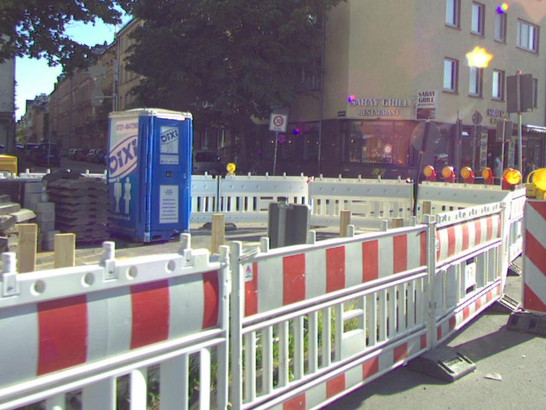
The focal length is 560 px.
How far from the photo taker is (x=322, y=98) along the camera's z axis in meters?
24.4

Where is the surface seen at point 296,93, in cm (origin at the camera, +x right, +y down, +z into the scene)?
(110, -506, 2657)

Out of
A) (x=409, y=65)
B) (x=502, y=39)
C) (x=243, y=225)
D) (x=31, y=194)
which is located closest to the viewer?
(x=31, y=194)

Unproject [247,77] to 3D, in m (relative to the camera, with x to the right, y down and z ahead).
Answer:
(-1.03, -4.84, 21.92)

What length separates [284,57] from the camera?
21.8 m

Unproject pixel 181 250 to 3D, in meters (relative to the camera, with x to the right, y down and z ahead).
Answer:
(-1.50, 0.70, 9.14)

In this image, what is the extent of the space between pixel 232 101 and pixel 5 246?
1524cm

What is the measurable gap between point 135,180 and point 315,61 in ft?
56.3

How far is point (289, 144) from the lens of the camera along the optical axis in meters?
33.6

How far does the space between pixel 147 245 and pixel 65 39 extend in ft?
40.7

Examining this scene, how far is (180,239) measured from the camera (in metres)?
10.2

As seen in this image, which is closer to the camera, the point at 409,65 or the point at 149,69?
the point at 409,65

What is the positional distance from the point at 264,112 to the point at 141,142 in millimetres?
15563

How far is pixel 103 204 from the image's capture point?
9337 millimetres

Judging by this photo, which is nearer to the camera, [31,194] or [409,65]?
[31,194]

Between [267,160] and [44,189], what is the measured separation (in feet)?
67.7

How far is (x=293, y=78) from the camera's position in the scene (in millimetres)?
22788

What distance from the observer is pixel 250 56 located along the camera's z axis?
71.4 feet

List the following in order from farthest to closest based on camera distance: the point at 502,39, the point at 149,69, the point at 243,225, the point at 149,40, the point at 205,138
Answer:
the point at 205,138, the point at 502,39, the point at 149,69, the point at 149,40, the point at 243,225

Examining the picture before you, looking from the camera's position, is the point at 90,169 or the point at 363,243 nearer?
the point at 363,243

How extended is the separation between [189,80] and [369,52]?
23.8ft

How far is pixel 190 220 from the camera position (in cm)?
1035

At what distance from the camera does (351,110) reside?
22.8 m
